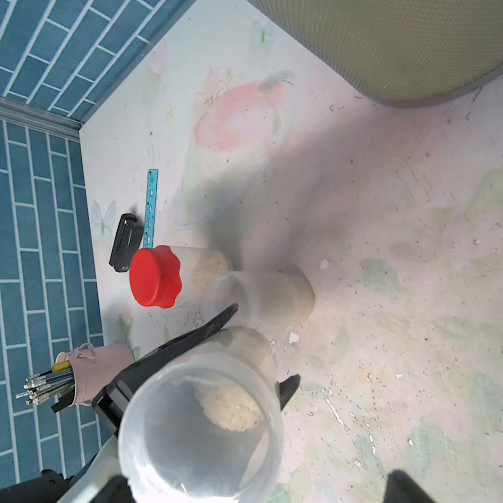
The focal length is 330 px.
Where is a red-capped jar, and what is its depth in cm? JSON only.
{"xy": [173, 273], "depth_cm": 38.6}
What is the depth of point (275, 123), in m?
0.416
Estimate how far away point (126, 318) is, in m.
0.678
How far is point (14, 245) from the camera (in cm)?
68.5
